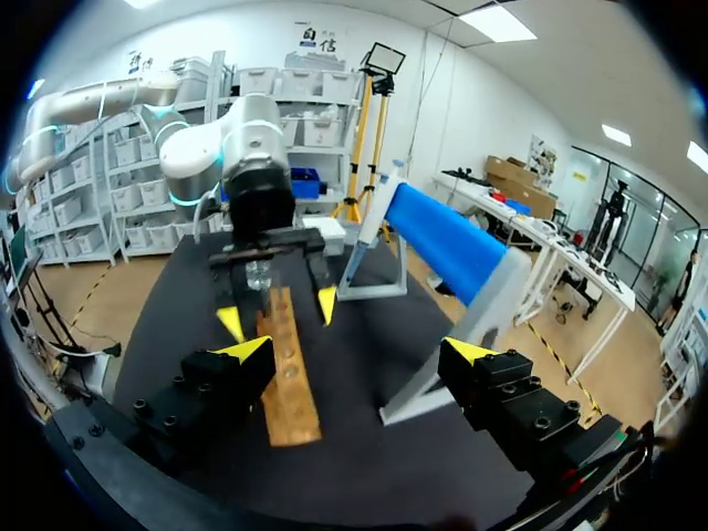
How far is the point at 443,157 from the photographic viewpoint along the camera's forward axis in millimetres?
2601

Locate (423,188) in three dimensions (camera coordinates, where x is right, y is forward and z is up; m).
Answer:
(0.803, 2.750, 0.865)

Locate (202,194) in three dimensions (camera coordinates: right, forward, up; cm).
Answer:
(-25.4, 30.9, 10.4)

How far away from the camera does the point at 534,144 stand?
9.386 ft

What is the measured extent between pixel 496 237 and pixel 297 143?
2.818 meters

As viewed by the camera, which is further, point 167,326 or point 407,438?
point 167,326

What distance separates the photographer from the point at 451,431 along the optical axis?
254mm

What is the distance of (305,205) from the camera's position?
88.13 inches

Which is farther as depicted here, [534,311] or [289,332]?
[534,311]

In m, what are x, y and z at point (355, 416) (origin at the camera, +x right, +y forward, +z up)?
(-0.004, 0.277, -0.226)

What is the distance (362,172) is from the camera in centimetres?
236.4

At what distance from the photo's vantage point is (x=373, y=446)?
0.237 meters

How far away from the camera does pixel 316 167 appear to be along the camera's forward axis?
7.381 feet

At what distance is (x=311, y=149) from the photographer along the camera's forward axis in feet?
5.344

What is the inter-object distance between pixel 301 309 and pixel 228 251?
0.259 metres

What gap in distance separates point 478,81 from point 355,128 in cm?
216.0

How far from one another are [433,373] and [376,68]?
1827 millimetres

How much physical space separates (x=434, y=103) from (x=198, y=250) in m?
2.759

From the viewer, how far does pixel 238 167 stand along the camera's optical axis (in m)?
0.243

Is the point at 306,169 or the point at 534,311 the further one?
the point at 306,169

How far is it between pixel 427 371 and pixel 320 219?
568 millimetres

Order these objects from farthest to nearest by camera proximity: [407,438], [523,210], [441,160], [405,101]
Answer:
[441,160] → [405,101] → [523,210] → [407,438]

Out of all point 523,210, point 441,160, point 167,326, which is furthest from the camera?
point 441,160
